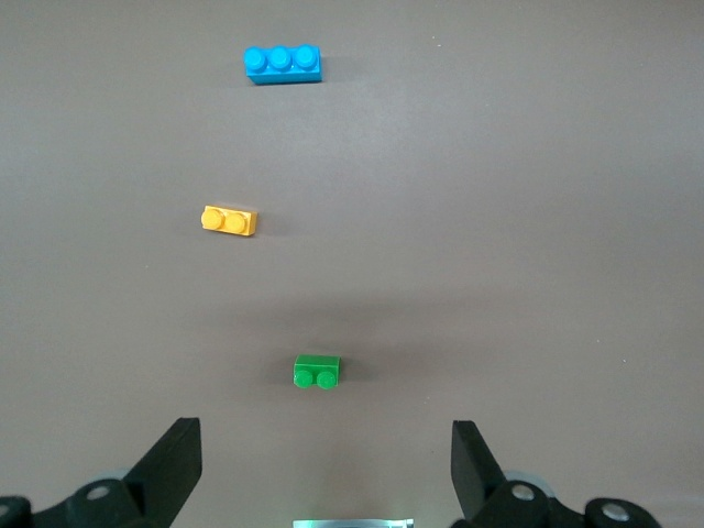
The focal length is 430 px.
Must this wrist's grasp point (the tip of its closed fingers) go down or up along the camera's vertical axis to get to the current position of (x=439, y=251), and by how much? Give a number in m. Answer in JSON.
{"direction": "up", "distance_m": 0.087}

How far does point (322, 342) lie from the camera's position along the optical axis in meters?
0.637

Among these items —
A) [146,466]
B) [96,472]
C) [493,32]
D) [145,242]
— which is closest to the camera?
[146,466]

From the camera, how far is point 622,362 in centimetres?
64.1

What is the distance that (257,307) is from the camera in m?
0.629

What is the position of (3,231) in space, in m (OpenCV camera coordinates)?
(-0.507, -0.054, 0.610)

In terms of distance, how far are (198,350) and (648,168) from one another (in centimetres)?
70.1

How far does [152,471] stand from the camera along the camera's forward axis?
0.377 ft

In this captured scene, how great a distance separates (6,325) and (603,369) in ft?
2.962

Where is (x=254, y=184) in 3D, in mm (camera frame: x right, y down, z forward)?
(-142, -119, 599)

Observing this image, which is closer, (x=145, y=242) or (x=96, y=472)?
(x=145, y=242)

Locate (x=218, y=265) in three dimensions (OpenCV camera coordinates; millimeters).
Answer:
(-199, -5, 619)

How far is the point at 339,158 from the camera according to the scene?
1.947ft

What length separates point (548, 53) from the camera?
0.569m

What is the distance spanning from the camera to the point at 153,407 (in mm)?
656

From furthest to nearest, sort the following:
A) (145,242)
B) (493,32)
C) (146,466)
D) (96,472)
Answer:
(96,472)
(145,242)
(493,32)
(146,466)

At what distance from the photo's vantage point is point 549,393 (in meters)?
0.649

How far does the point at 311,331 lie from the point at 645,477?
579 mm

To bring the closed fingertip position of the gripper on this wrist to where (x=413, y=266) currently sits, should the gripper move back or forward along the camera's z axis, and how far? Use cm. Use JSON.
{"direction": "forward", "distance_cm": 45.3}

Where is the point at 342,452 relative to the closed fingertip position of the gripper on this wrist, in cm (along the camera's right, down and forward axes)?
(-1.0, 22.7, 50.3)

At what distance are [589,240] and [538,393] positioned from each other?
0.242 meters

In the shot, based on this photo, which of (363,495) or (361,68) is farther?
(363,495)

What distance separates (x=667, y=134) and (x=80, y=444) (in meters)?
0.985

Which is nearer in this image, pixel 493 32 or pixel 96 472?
pixel 493 32

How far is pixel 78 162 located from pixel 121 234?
115mm

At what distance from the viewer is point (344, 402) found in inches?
25.71

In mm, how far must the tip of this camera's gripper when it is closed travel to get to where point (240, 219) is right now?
441
